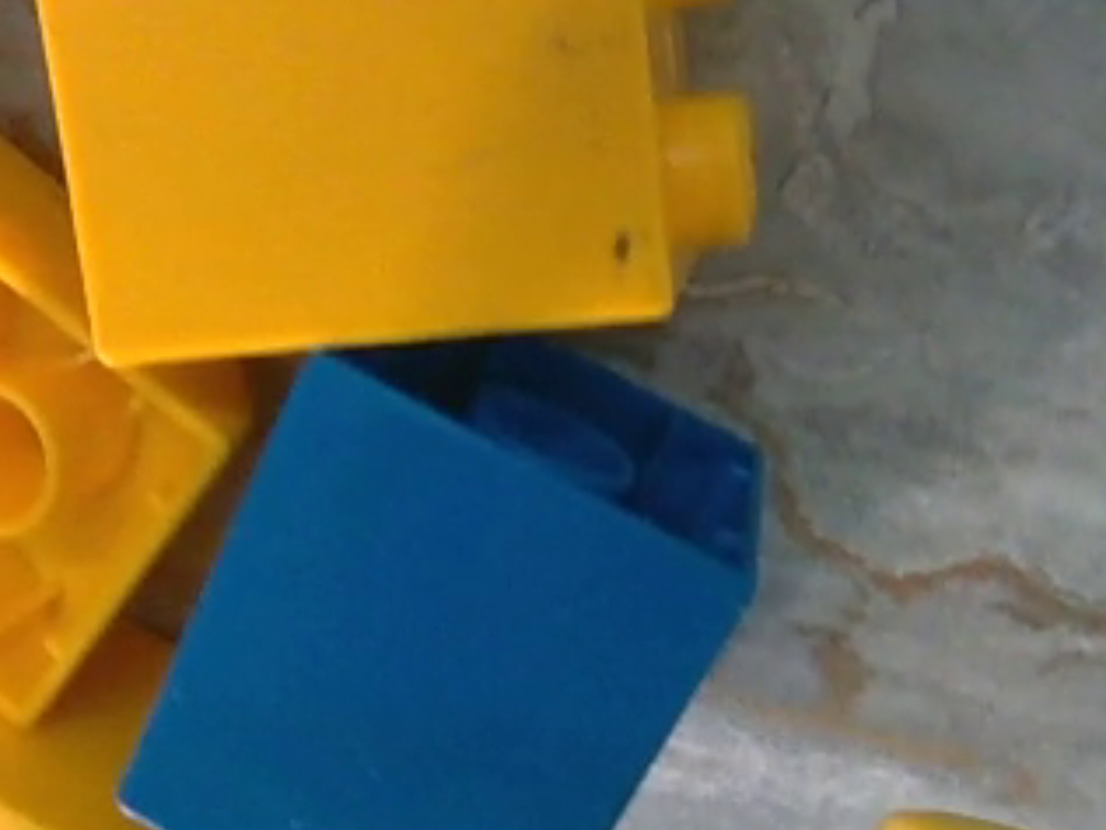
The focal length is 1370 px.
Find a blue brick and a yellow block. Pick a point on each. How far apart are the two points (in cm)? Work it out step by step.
Blue brick: at (481, 583), depth ≈ 9.0 cm
Yellow block: at (372, 106), depth ≈ 8.3 cm
Difference in the image plane ≈ 3.1 cm
Depth difference = 9.0 − 8.3 = 0.7 cm
Distance = √(difference in the image plane² + depth difference²) = √(3.1² + 0.7²) = 3.2 cm
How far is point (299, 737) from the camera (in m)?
0.095
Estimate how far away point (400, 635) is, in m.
0.092
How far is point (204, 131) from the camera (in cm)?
8.6
